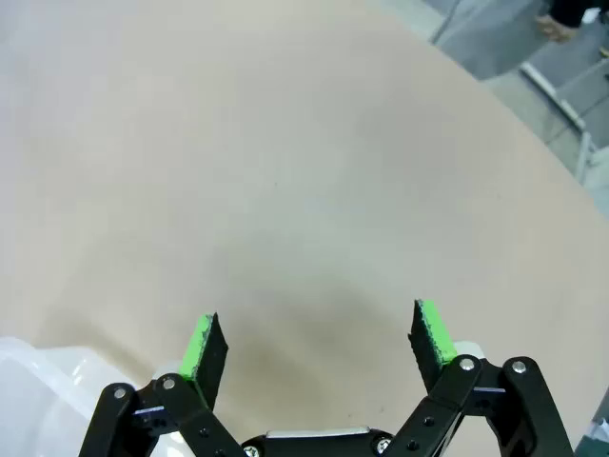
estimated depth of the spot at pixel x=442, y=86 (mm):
275
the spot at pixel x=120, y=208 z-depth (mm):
230
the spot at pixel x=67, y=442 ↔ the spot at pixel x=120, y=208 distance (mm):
207
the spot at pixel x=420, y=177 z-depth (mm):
261
